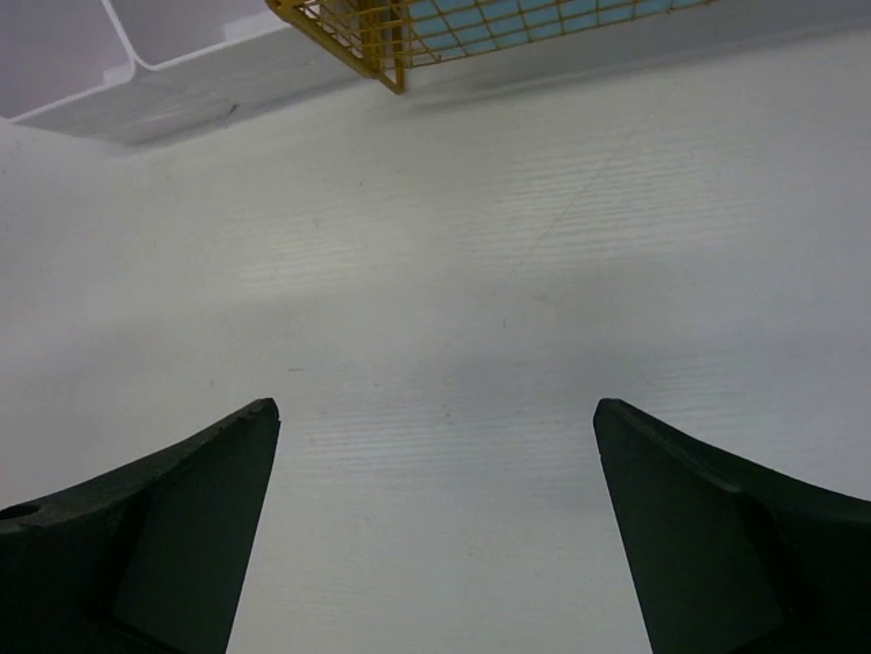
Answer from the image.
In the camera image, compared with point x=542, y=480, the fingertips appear higher.
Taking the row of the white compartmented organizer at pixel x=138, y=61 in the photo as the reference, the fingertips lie below it.
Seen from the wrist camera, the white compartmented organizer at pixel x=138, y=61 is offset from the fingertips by 13 centimetres to the left.
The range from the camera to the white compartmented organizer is 23 centimetres.
